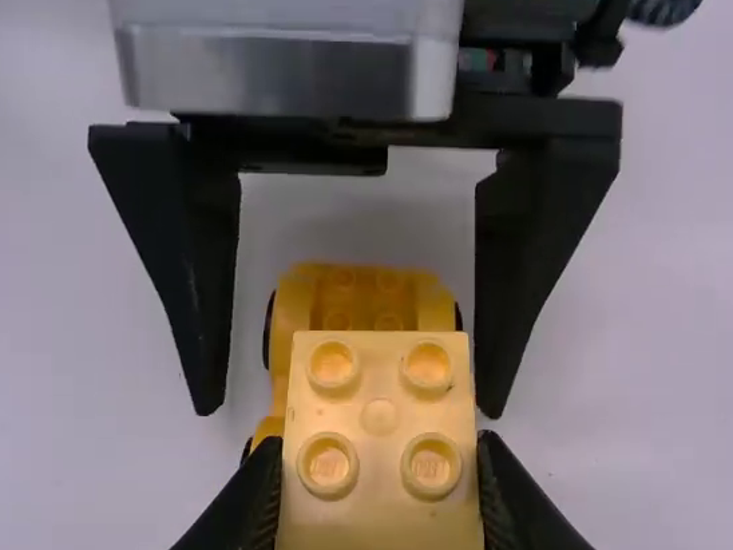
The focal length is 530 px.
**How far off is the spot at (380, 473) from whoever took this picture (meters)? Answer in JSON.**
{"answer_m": 0.084}

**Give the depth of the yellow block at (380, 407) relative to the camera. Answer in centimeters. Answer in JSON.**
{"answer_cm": 8.9}

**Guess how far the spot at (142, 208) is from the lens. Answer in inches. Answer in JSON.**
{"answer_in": 4.9}

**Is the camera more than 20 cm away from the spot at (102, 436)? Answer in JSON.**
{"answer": false}

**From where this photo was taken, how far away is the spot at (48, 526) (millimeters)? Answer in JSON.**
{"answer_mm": 156}

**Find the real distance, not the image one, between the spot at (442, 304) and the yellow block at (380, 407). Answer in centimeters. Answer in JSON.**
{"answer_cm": 7.0}

